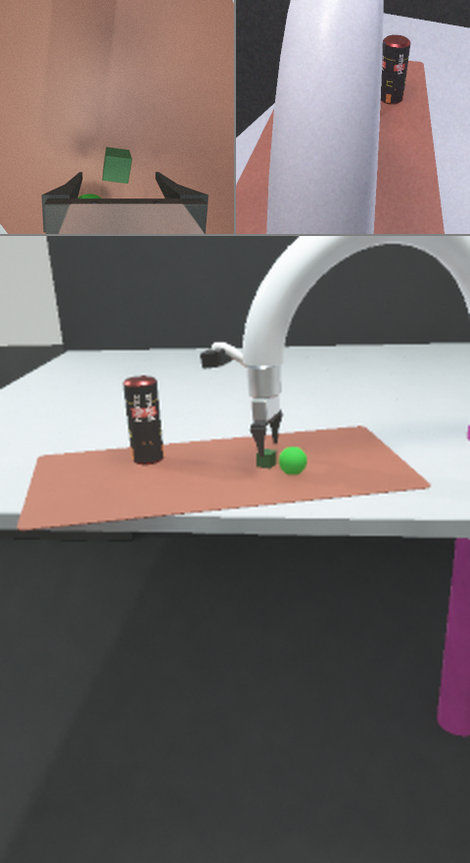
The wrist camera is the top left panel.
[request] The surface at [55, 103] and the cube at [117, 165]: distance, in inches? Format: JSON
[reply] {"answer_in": 3.3}
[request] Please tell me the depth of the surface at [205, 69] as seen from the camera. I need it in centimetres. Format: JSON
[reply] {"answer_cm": 15.3}
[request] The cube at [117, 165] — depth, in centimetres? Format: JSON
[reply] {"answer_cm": 14.0}
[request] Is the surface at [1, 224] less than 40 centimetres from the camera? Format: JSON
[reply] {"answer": true}
